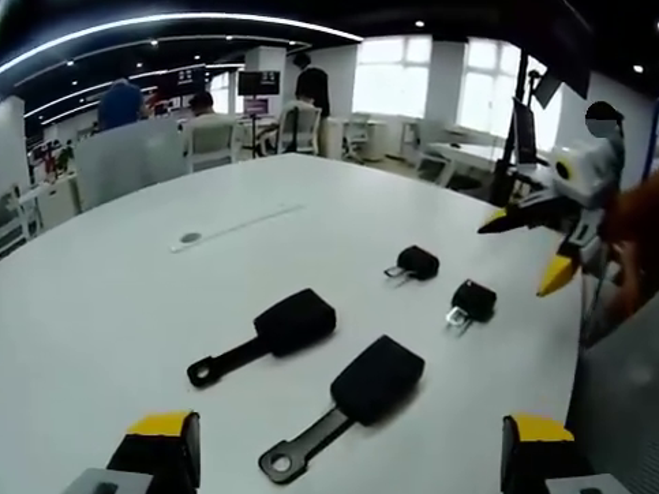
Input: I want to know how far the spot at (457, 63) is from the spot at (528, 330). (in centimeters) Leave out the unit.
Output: 459
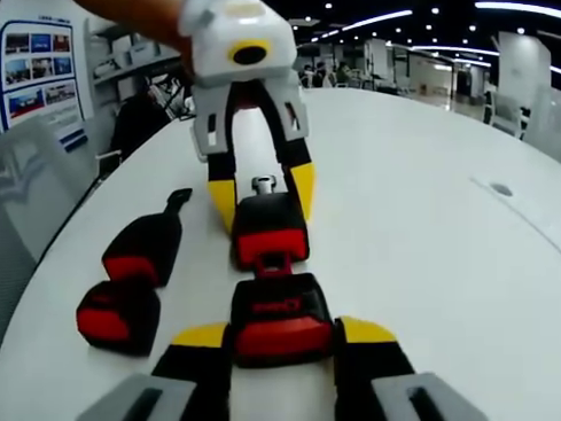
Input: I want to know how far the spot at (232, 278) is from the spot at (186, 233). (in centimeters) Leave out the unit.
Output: 8
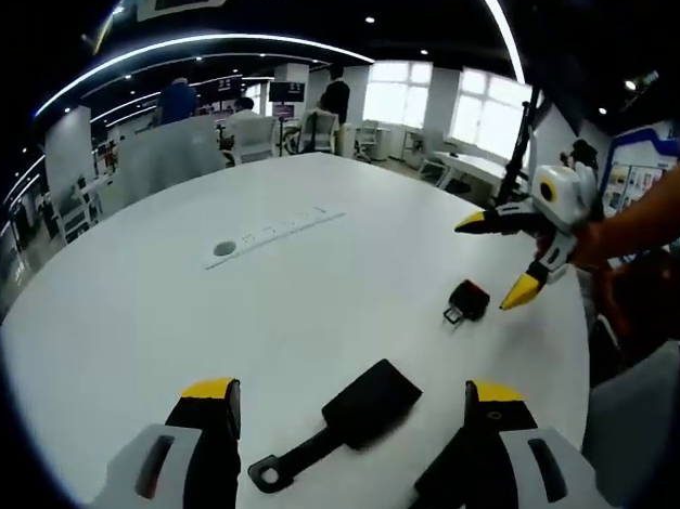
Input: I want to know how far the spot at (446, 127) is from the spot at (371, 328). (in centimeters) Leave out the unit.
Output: 441
